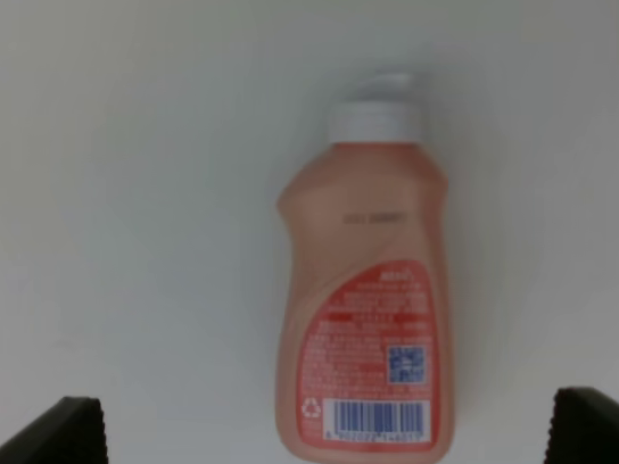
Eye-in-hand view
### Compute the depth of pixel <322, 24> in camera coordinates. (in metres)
0.239 metres from the camera.

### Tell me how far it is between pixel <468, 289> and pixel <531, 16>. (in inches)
Best guess: 3.6 inches.

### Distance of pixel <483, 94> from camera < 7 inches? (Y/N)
N

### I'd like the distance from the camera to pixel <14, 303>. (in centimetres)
It's 25.6 centimetres away.

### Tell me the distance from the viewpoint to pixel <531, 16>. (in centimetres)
Depth: 23.1 centimetres.

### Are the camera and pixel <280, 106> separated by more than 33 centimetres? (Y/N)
N

